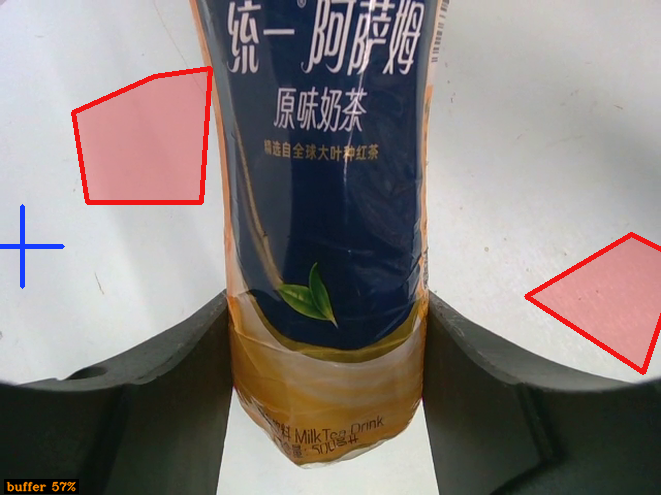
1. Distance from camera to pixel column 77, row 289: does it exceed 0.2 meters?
yes
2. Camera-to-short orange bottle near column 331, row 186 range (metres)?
approximately 0.09 meters
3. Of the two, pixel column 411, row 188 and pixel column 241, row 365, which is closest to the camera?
pixel column 411, row 188
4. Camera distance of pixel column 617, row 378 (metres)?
approximately 0.28 meters
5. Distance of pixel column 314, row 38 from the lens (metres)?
approximately 0.07 meters
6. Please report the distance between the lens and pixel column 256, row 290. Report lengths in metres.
approximately 0.10 meters
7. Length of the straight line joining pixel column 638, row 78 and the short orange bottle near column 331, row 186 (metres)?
approximately 0.33 meters
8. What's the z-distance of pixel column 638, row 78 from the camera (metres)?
approximately 0.30 meters
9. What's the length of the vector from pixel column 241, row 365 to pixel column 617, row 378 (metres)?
approximately 0.28 meters
